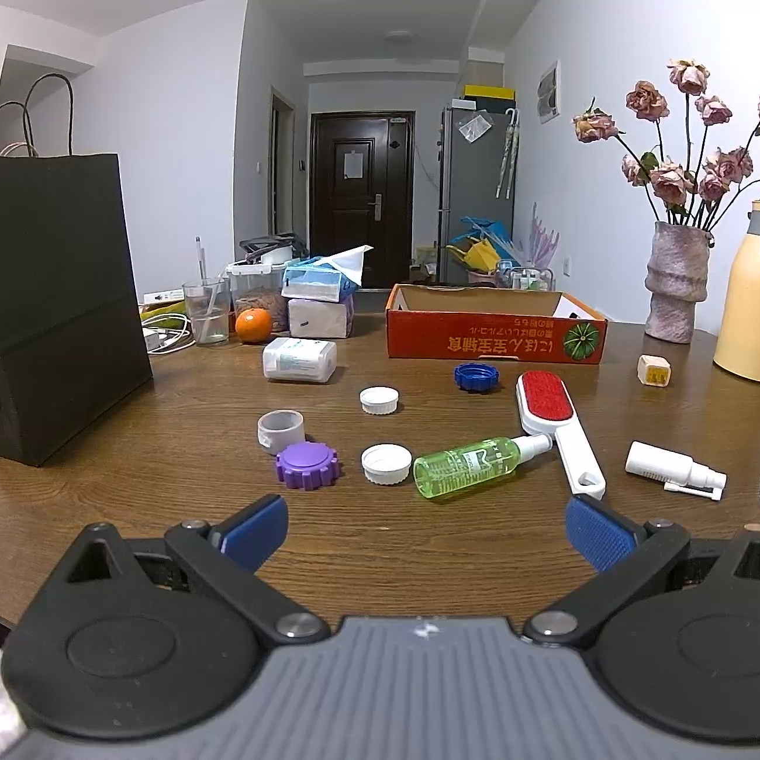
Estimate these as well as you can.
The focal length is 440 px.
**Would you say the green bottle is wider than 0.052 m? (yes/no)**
No

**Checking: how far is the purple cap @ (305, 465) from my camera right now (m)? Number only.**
0.339

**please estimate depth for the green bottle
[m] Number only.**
0.325

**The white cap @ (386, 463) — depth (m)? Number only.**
0.354

